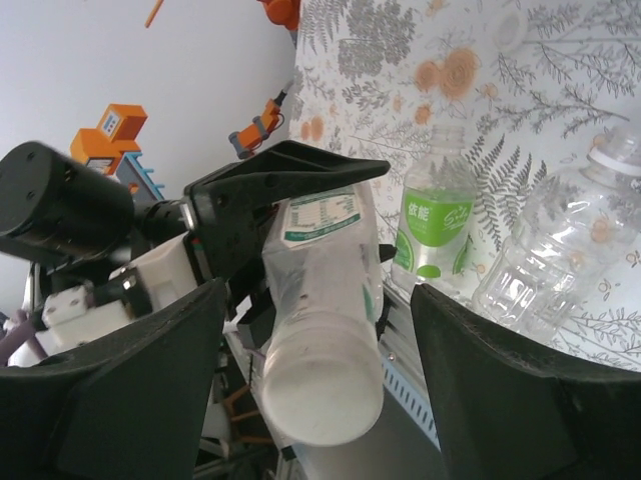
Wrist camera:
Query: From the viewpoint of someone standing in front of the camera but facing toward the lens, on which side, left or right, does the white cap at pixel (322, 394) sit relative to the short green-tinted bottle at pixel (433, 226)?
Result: Right.
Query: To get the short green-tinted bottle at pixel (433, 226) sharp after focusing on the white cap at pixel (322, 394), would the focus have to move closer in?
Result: No.
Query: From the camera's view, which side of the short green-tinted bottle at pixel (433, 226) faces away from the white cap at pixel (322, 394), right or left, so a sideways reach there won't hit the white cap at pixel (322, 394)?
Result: Right.
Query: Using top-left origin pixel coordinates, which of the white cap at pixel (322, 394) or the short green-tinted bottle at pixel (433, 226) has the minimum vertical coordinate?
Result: The short green-tinted bottle.
